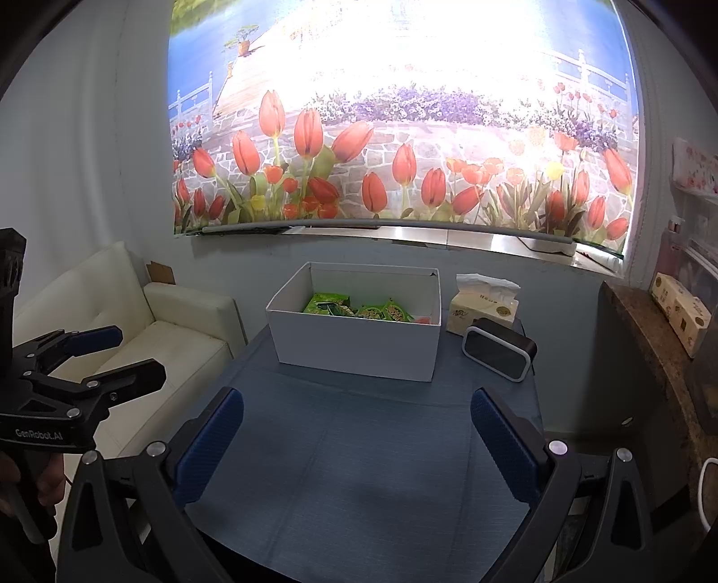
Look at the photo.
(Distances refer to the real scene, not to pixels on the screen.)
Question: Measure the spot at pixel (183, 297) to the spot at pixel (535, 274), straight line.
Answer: 1274 mm

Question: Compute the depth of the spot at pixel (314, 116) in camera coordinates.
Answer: 551 mm

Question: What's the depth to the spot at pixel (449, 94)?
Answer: 446 mm

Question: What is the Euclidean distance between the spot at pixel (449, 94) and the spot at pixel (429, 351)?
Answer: 550 mm

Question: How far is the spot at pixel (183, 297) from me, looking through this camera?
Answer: 1024 mm

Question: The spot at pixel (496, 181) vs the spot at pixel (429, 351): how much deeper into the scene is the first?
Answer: 118 mm

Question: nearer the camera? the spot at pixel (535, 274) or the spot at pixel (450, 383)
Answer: the spot at pixel (450, 383)

